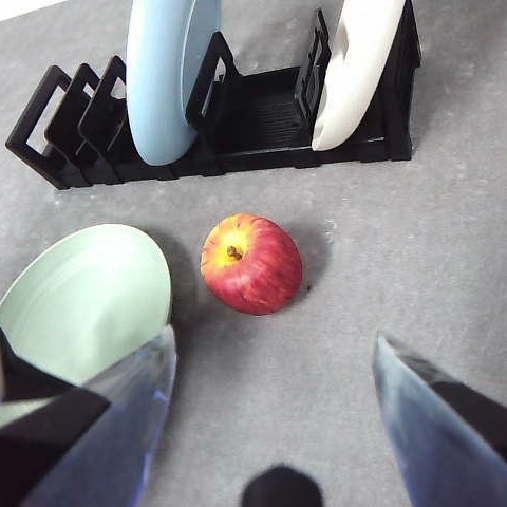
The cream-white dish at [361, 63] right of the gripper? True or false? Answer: true
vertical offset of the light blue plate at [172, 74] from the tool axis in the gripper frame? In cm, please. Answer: up 6.7
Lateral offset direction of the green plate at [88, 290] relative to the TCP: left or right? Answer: left
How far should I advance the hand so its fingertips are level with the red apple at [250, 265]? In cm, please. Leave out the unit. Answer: 17.9
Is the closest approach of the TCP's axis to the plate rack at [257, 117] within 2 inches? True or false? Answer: true
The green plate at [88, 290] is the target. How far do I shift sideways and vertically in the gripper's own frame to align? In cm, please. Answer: left 17.6, down 12.6
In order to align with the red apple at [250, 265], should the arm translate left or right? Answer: left
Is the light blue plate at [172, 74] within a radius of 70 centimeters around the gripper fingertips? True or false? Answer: true
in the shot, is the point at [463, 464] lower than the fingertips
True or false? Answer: true
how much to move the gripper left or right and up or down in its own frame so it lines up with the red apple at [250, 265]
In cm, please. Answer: left 1.5, down 5.1
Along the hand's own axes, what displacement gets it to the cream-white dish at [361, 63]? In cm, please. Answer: right 5.2, up 7.4, forward 19.1
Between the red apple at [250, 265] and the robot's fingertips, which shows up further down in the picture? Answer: the robot's fingertips
